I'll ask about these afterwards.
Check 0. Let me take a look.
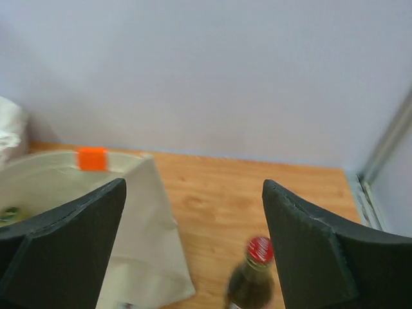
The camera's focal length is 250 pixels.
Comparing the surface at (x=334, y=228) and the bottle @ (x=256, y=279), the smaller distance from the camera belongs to the surface at (x=334, y=228).
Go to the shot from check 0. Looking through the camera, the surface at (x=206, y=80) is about 53.6 centimetres away.
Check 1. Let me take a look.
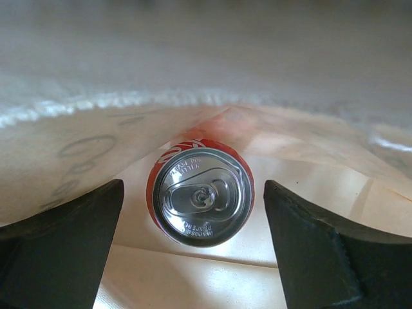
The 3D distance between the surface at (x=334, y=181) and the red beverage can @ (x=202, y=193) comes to 16.7 centimetres.
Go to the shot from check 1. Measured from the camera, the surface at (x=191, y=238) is 14.1 centimetres away.
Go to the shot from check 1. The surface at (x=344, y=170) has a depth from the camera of 24.9 centimetres.
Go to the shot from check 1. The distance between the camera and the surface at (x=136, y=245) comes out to 24.3 centimetres.
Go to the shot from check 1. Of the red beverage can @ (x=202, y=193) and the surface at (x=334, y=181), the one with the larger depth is the surface at (x=334, y=181).
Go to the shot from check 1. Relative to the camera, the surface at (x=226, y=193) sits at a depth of 14.5 centimetres.
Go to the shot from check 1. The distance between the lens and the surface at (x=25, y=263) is 6.8 centimetres.
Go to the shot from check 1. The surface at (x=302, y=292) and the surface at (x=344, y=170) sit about 19.1 centimetres from each other.
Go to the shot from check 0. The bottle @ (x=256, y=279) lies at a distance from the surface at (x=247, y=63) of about 39.5 centimetres.
